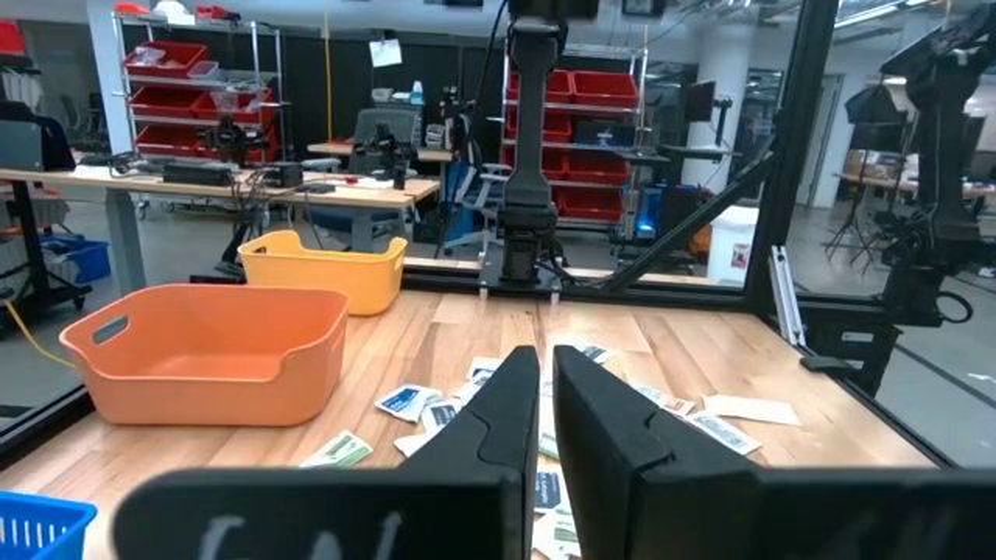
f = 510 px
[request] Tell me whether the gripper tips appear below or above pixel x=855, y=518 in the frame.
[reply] The gripper tips appear above pixel x=855, y=518 in the frame.
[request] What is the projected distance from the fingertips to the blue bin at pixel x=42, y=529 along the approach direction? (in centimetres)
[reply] For the fingertips to be even with the blue bin at pixel x=42, y=529, the arm must advance 10 cm.
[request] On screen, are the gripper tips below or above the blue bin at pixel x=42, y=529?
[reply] In the frame, the gripper tips are above the blue bin at pixel x=42, y=529.
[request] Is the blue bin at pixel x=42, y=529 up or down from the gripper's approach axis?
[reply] In the end effector's frame, the vertical direction toward the blue bin at pixel x=42, y=529 is down.
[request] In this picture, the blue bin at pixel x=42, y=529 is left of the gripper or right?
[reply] Relative to my fingers, the blue bin at pixel x=42, y=529 is on my left.
